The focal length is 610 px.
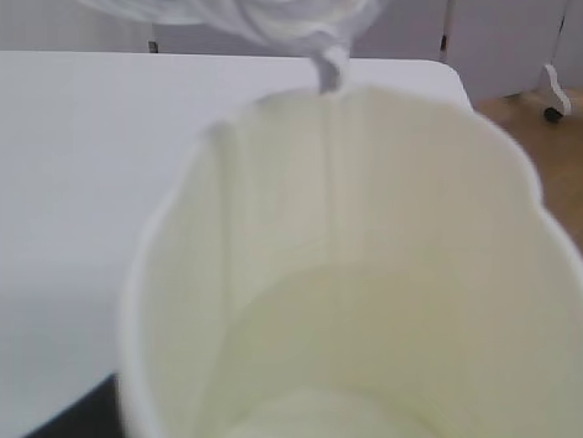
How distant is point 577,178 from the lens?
1613mm

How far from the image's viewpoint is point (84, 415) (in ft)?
0.27

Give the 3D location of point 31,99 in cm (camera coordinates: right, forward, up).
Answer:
(-19.7, 47.5, 9.1)

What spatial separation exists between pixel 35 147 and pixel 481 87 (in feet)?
5.45

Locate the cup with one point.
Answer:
(453,218)

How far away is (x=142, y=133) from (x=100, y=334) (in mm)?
183

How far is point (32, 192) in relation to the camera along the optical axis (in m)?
0.38

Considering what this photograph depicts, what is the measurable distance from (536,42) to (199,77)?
5.173 feet

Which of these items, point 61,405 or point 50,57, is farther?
point 50,57

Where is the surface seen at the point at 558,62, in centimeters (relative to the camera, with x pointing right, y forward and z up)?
(84.1, 184.9, 49.1)

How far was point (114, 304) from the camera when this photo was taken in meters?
0.31

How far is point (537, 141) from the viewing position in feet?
5.78

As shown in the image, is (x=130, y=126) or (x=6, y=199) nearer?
(x=6, y=199)

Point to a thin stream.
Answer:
[330,69]

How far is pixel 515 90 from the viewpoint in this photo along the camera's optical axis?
6.208ft

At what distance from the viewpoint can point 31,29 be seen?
1.02 m

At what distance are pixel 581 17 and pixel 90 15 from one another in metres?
1.39

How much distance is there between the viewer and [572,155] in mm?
1704

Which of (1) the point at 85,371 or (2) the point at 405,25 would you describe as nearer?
(1) the point at 85,371
